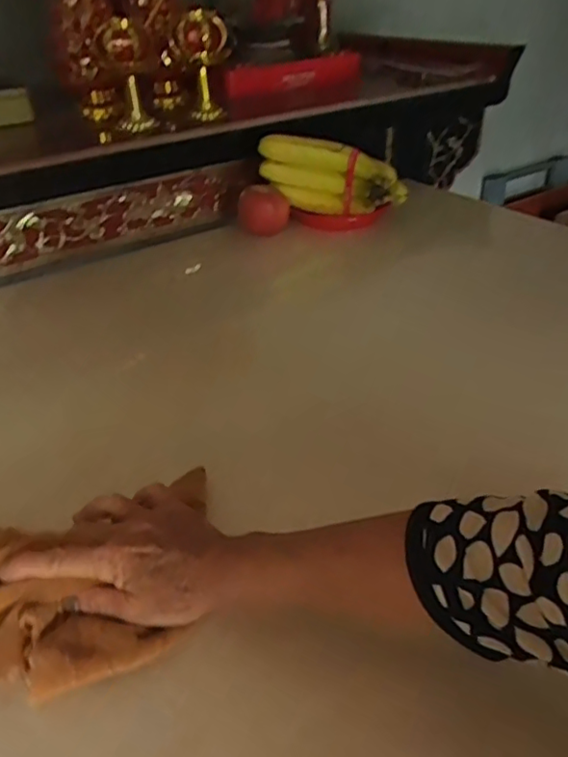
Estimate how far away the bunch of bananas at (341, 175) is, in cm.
94.0
